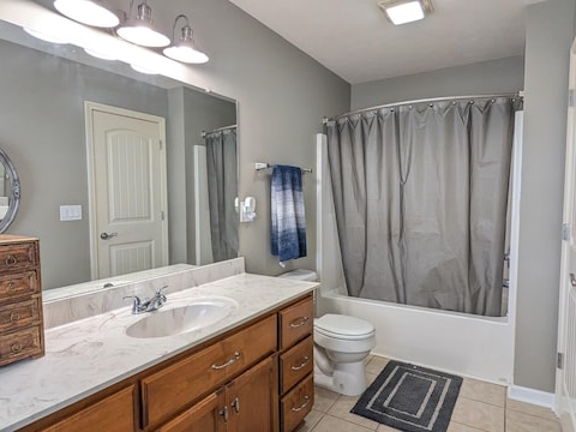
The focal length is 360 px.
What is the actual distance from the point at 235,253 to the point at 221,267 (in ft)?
0.50

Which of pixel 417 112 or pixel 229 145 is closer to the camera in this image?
pixel 229 145

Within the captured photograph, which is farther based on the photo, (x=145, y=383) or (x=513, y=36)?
(x=513, y=36)

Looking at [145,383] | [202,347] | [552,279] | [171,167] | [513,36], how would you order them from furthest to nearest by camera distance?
[513,36] → [552,279] → [171,167] → [202,347] → [145,383]

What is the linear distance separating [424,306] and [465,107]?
1578 millimetres

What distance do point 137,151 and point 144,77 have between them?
362 millimetres

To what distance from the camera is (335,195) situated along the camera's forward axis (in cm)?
320

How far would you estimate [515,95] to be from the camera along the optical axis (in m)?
2.42

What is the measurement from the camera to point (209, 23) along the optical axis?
79.3 inches

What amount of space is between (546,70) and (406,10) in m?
0.90

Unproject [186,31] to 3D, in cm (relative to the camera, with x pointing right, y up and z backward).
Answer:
(-49, 89, -173)

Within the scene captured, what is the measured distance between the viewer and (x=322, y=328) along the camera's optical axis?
236 cm

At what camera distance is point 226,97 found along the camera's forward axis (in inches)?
83.8

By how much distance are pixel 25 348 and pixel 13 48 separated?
1021 mm

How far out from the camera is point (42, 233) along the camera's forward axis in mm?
1344

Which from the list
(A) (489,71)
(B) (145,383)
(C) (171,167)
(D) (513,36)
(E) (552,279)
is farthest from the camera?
(A) (489,71)

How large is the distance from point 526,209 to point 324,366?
166cm

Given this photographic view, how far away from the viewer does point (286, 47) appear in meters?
2.64

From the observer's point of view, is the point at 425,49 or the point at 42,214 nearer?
the point at 42,214

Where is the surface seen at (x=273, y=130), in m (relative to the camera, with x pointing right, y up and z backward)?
(-0.11, 0.61, -2.52)

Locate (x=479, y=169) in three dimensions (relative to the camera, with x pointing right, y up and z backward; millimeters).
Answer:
(1431, 345, -2652)

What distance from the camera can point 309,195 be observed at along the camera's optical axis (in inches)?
119

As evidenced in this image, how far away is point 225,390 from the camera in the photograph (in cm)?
135
